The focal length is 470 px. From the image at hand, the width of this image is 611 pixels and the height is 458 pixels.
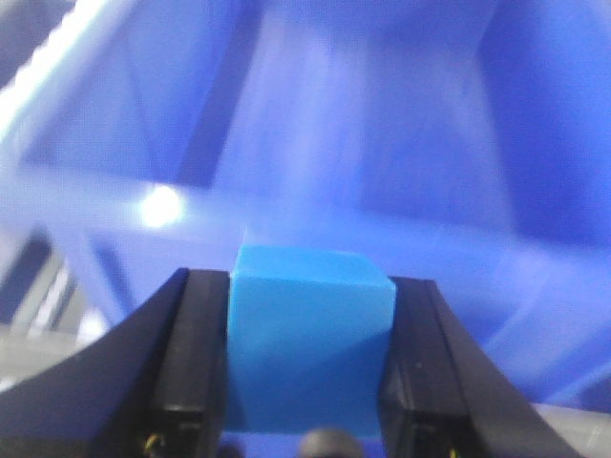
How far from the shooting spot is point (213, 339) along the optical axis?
89 millimetres

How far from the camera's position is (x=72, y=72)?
9.74 inches

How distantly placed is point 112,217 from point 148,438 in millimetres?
139

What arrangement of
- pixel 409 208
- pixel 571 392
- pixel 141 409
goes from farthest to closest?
pixel 409 208 > pixel 571 392 > pixel 141 409

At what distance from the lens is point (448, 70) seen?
1.900ft

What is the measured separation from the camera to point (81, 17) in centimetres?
28.0

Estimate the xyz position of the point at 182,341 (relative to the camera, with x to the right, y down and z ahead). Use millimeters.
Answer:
(-21, 25, 89)

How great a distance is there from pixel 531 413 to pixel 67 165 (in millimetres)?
234

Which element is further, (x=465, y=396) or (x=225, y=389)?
(x=225, y=389)

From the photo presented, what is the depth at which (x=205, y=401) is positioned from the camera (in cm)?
7.5

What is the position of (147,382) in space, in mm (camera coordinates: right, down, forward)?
(-23, 27, 74)

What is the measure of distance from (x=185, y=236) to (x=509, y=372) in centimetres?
20.7

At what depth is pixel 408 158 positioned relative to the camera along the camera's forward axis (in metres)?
0.473

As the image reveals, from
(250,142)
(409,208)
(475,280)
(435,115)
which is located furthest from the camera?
(435,115)

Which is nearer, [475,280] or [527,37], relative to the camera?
[475,280]

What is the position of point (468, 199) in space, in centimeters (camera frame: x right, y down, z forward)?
(16.2, -0.8, 44.5)

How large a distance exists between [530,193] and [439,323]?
36.1 cm

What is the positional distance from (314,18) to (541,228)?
375mm

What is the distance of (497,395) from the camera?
0.076 metres

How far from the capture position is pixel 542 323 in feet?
0.755

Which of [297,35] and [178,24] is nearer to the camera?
[178,24]

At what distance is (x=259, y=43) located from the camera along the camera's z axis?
0.579 m

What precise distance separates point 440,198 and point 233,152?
20.1cm
